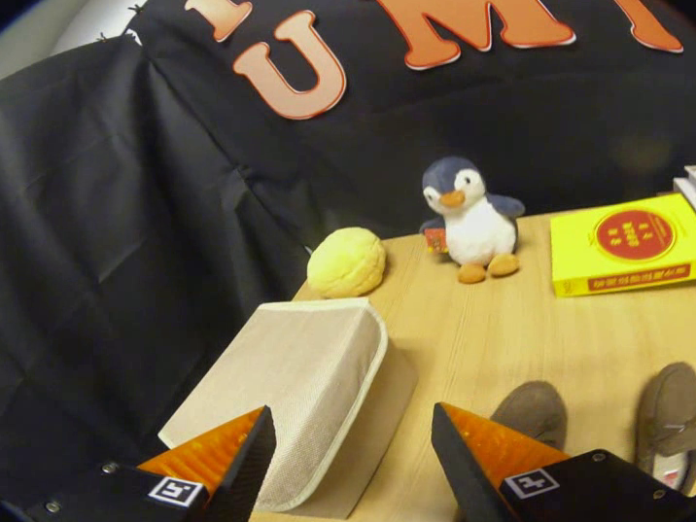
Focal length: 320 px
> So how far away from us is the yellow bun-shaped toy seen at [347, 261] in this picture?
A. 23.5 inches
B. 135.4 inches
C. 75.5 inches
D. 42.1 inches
A.
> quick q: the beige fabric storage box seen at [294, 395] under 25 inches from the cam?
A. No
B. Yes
B.
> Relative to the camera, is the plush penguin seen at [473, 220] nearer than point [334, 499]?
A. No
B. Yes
A.
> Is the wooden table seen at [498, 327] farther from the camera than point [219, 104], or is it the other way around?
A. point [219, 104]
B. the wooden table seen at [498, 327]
A.
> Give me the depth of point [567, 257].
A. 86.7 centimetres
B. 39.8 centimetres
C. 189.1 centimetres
B.
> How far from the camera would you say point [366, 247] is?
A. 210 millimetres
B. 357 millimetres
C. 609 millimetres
C.
